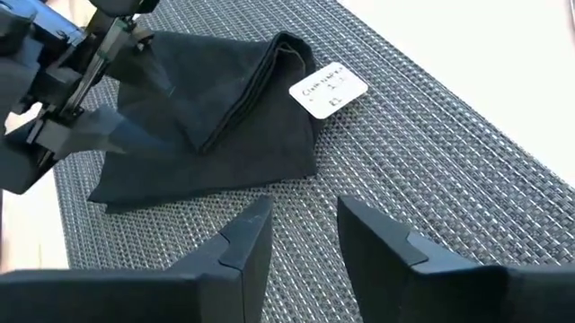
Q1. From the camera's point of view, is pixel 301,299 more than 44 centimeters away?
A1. no

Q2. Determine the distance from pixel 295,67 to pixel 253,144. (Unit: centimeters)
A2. It comes to 7.3 centimeters.

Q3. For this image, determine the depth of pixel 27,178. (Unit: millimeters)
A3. Depth: 204 millimeters.

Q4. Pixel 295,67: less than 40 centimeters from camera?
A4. yes

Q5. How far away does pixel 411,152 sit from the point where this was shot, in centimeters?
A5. Maybe 19.4 centimeters.

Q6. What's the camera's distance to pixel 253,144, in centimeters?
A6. Depth: 24.4 centimeters.

